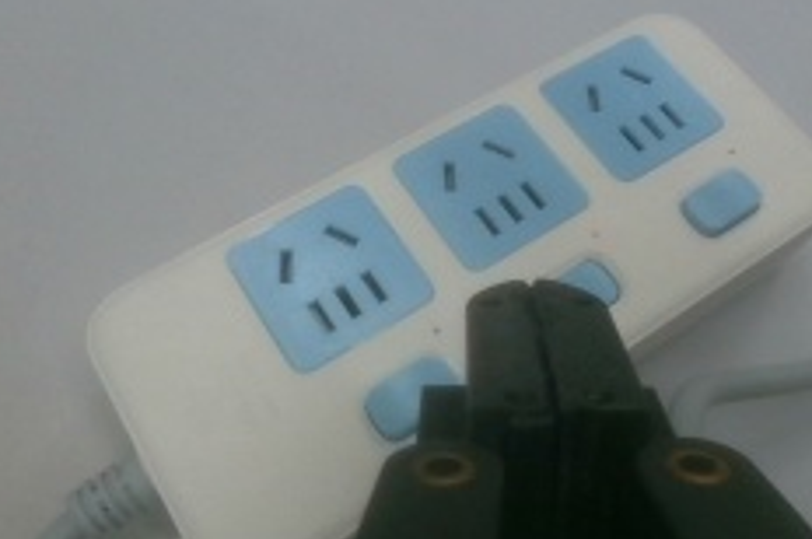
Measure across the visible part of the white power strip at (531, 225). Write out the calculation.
Real span ≈ 16.5 cm
Edges: (148, 469), (754, 85)
Span in the image = sqrt((754 - 148)^2 + (469 - 85)^2) = 717 px
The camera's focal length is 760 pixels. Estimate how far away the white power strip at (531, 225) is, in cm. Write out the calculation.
Depth = focal length * real span / span in the image = 760 * 16.5 / 717 = 17.5 cm
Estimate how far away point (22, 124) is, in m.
0.21
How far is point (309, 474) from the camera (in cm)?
14.6
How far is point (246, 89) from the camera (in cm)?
21.8
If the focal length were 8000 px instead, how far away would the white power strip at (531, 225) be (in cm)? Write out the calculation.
Depth = focal length * real span / span in the image = 8000 * 16.5 / 717 = 184.1 cm
